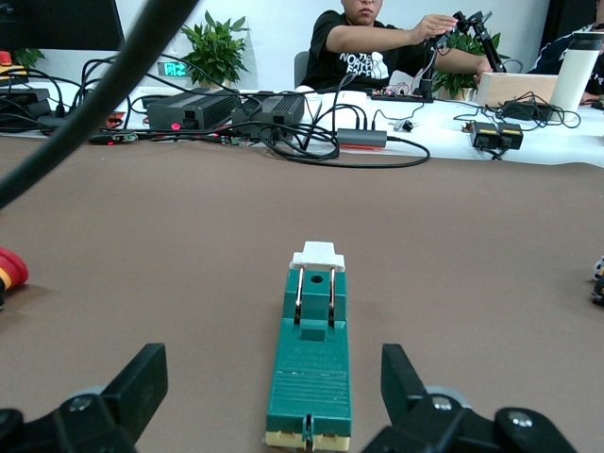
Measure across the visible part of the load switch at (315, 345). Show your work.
Physical size ≈ 4.2 cm
Edge pixels: (278, 343), (348, 348)
Apparent size = √((348 - 278)² + (348 - 343)²) = 70 px
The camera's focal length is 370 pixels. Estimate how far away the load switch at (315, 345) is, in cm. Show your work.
Distance from the camera = focal length · physical size / apparent size = 370 · 4.2 / 70 = 22.2 cm
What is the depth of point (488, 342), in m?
0.270
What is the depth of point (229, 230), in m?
0.406
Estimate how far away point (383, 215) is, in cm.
44.6
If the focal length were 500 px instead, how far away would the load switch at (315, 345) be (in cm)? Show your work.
Distance from the camera = focal length · physical size / apparent size = 500 · 4.2 / 70 = 30.0 cm
